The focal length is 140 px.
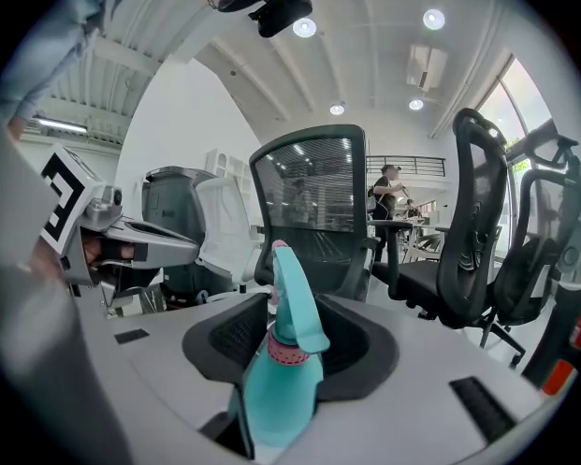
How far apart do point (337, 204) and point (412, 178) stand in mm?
4995

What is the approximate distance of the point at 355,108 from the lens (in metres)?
4.002

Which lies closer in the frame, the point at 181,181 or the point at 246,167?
the point at 181,181

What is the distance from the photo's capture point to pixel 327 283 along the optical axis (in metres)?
0.479

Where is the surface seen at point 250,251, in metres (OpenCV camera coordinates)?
(-0.203, 0.095, 0.699)

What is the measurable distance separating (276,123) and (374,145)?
14.599 ft

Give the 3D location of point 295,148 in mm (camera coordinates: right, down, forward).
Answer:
(16, -276, 421)

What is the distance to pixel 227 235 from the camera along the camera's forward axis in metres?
0.768

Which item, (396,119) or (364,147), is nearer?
(364,147)

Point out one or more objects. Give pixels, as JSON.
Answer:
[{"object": "spray bottle", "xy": [278, 369]}]

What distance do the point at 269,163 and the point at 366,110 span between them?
20.051 ft

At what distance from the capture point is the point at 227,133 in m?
2.441

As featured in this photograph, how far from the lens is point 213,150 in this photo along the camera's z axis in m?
2.109

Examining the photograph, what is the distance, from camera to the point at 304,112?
4.974 meters

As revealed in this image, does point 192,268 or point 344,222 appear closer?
point 344,222

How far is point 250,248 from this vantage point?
702mm

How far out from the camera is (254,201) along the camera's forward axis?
3.095 m

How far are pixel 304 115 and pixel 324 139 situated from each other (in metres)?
6.672
